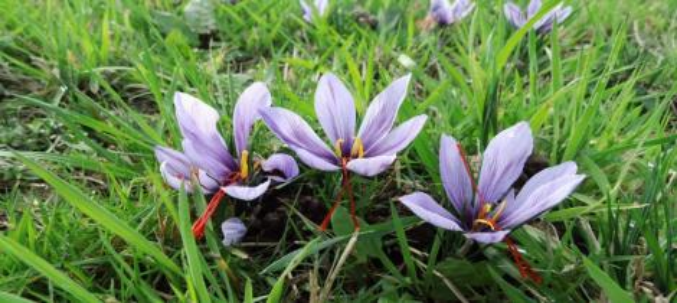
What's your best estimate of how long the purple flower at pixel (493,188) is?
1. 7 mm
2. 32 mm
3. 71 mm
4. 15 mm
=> 3
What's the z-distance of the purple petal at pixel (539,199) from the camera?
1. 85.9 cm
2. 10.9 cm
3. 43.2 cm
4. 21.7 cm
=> 3
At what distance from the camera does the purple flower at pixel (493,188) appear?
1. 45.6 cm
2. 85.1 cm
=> 1
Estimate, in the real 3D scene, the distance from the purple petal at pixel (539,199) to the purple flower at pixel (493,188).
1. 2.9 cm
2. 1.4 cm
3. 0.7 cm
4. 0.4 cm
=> 1
